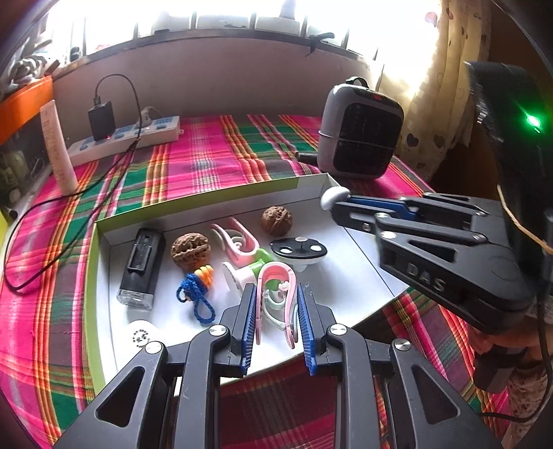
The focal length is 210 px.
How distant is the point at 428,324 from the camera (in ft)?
0.504

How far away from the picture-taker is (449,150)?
0.682m

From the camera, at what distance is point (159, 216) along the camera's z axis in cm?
16.7

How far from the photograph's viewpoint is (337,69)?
0.453m

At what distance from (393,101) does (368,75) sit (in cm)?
44.8

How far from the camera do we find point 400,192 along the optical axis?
0.298 m

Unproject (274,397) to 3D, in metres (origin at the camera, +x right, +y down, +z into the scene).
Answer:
(-0.001, 0.106, 0.109)

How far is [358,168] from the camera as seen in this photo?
0.268 m

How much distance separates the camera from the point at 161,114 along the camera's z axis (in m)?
0.393

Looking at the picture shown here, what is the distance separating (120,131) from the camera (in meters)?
0.283

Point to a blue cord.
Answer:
(195, 299)

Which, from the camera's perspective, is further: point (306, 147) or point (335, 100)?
point (306, 147)

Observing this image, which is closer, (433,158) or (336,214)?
(336,214)

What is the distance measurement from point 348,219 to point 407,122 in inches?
26.79

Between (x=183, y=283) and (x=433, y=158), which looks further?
(x=433, y=158)

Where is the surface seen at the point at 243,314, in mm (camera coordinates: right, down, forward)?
(-14, 35, 89)

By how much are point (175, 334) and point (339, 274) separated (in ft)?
0.463

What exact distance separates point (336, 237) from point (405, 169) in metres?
0.299
